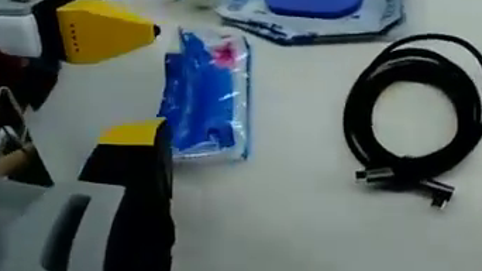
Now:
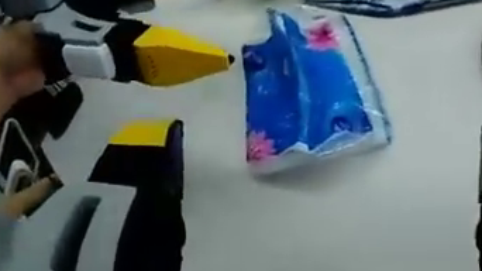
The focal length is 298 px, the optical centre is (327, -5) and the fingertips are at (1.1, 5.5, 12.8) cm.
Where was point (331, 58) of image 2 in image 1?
[224, 77]
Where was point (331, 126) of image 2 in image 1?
[207, 135]
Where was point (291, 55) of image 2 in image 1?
[184, 71]
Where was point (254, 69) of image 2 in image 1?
[172, 76]
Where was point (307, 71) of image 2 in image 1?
[199, 85]
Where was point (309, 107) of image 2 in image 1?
[188, 116]
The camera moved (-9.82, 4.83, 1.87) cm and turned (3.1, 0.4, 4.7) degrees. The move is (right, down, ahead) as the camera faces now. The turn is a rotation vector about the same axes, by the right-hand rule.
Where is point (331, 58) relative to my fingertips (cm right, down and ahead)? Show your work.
Match in image 1: (224, 77)
Lens distortion: too large to triangulate
Depth by eye ≈ 24.0 cm
Right of the camera = (x − centre x) × depth / focal length = (331 − 327) × 24.0 / 298 = 0.3 cm
Down from the camera = (y − centre y) × depth / focal length = (58 − (-5)) × 24.0 / 298 = 5.1 cm
From the fingertips = (right, down, depth) − fingertips = (0.3, 5.1, 24.0) − (1.1, 5.5, 12.8) = (-0.8, -0.4, 11.2) cm
Between the fingers? no
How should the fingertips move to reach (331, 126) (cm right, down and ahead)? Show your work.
Match in image 1: (207, 135)
Lens distortion: too large to triangulate
Depth by eye ≈ 19.1 cm
Right of the camera ≈ 0.3 cm
Down from the camera ≈ 9.0 cm
From the fingertips = (right, down, depth) − fingertips = (0.3, 9.0, 19.1) − (1.1, 5.5, 12.8) = (-0.8, 3.5, 6.3) cm
Between the fingers? no
